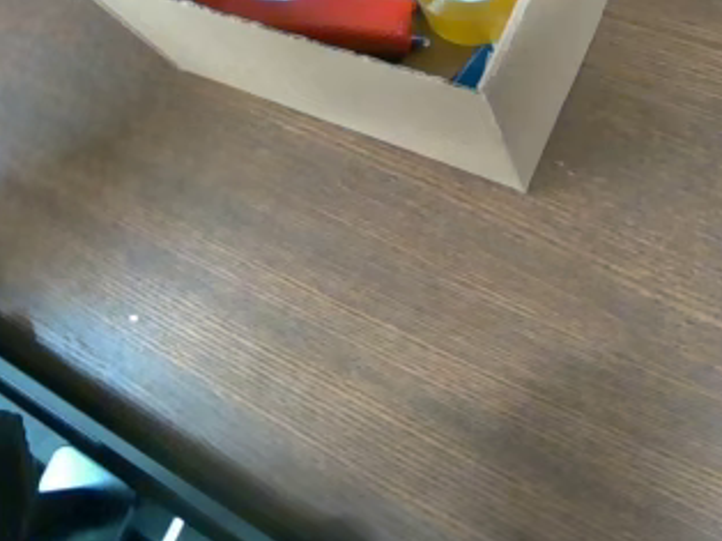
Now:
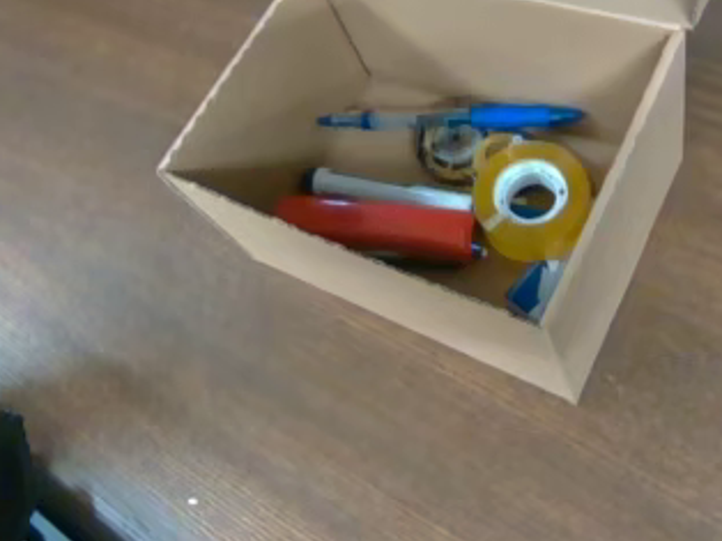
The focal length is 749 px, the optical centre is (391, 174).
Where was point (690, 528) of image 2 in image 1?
[641, 304]
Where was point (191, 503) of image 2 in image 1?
[133, 319]
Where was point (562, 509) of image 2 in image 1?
[511, 296]
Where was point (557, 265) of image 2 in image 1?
[500, 39]
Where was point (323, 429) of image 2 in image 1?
[263, 237]
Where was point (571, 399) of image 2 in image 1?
[520, 188]
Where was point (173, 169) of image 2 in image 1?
out of view
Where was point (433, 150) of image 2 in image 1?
out of view
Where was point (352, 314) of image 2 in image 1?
[288, 118]
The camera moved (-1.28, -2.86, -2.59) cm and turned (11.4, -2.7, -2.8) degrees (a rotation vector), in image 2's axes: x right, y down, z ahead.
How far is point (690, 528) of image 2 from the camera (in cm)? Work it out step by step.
In image 1: (641, 304)
Lens distortion: small
With the camera's turn undone = (641, 304) rotated by (-11.4, 2.7, 2.8) degrees = (686, 483)
Shift in y = 483 - 528 = -45 px
Pixels from centre = 483 - 174 = 309 px
Depth = (focal length * move down - pixels from centre * move ahead) / shift = (749 * (-2.86) - 309 * (-2.59)) / (-45) = (-2142.14 - (-800.31)) / (-45) = -1341.83 / (-45) = 29.8 cm
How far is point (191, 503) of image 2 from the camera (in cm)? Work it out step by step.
In image 1: (133, 319)
Lens distortion: small
With the camera's turn undone = (133, 319) rotated by (-11.4, 2.7, 2.8) degrees = (147, 465)
Shift in x = 147 - 191 = -44 px
Pixels from centre = 147 - 391 = -244 px
Depth = (focal length * move right - pixels from centre * move ahead) / shift = (749 * (-1.28) - (-244) * (-2.59)) / (-44) = (-958.72 - 631.96) / (-44) = -1590.68 / (-44) = 36.2 cm
